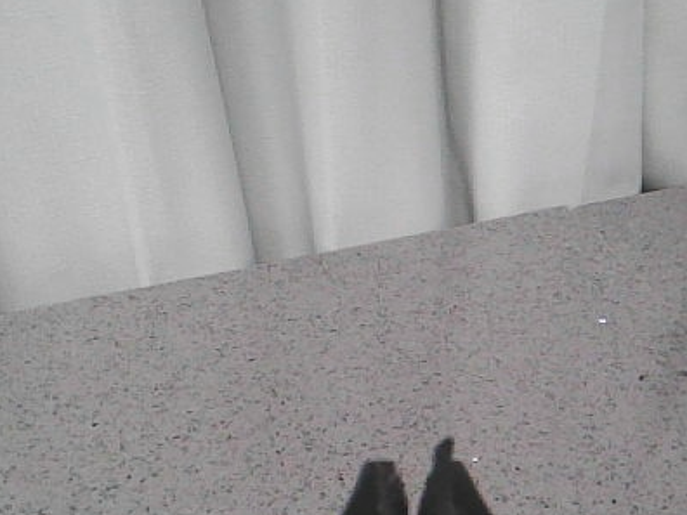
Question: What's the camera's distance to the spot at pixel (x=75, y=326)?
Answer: 0.497 metres

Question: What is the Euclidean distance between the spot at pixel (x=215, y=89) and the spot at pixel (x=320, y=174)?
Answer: 0.082 metres

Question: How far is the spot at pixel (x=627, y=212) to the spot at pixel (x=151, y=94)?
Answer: 0.322 metres

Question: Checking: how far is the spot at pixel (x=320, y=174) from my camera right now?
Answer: 0.526 metres

